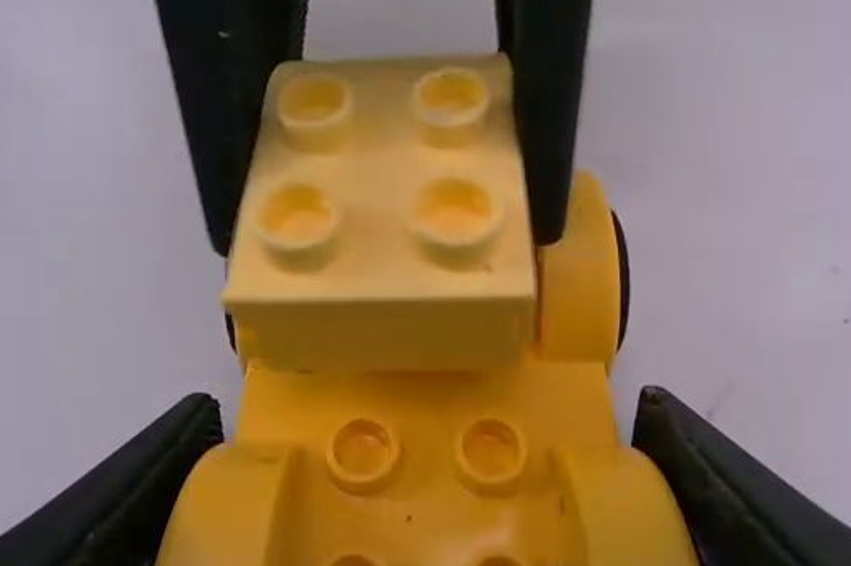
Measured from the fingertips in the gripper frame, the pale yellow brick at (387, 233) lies 0 cm left, 4 cm up and 1 cm back.
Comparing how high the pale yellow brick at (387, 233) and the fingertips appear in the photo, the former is higher.
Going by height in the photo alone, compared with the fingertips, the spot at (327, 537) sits lower.
